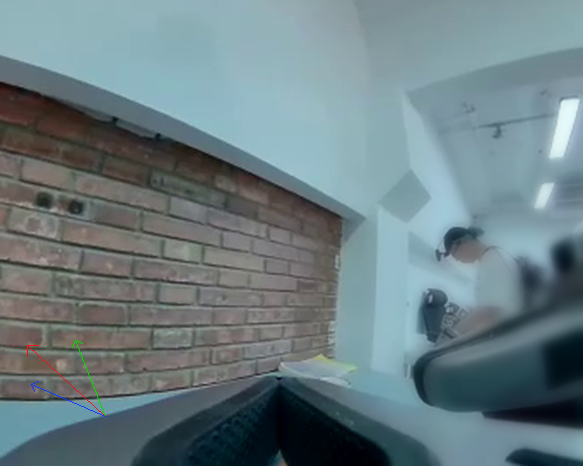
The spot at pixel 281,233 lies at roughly 929 millimetres from the camera.
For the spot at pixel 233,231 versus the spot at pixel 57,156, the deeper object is the spot at pixel 233,231.
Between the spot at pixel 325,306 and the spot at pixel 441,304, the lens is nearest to the spot at pixel 325,306.
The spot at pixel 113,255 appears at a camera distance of 511 millimetres.
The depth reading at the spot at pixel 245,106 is 678 millimetres.
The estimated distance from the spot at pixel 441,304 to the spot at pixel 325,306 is 1801 millimetres.
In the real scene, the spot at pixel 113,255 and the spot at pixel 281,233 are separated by 560 millimetres, point to point.
